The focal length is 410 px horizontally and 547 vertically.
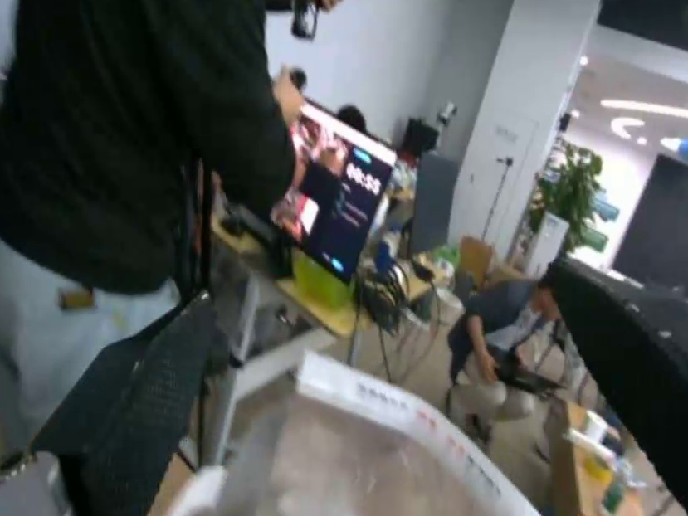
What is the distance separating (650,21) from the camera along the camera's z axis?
13.302 ft

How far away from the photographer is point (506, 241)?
455.8cm

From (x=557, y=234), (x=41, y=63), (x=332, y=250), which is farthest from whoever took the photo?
(x=557, y=234)

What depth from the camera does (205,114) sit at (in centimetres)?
56.8

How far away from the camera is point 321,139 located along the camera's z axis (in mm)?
1305

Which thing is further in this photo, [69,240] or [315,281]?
[315,281]

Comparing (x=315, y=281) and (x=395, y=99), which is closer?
(x=315, y=281)

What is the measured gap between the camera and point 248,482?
306mm

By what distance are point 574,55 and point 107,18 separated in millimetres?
4718

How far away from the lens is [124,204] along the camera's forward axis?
2.119ft

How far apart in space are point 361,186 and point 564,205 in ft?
12.395

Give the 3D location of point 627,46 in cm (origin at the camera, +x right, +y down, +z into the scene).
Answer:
(298.9, -166.9, 419.8)

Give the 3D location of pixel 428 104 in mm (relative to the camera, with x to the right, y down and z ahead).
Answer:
(1064, -1441, 5068)

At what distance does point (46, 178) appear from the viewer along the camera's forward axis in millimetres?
593

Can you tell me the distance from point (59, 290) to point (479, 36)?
17.036 ft

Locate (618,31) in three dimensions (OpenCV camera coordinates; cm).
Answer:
(288.9, -179.1, 419.1)

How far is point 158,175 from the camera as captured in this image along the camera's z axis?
0.666 metres

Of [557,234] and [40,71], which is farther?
[557,234]

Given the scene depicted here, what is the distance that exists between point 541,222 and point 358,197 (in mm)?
3597

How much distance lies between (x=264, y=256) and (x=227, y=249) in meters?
0.126

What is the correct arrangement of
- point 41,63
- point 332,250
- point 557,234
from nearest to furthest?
point 41,63 → point 332,250 → point 557,234

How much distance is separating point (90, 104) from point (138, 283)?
0.235 m

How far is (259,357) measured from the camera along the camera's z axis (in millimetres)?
1532
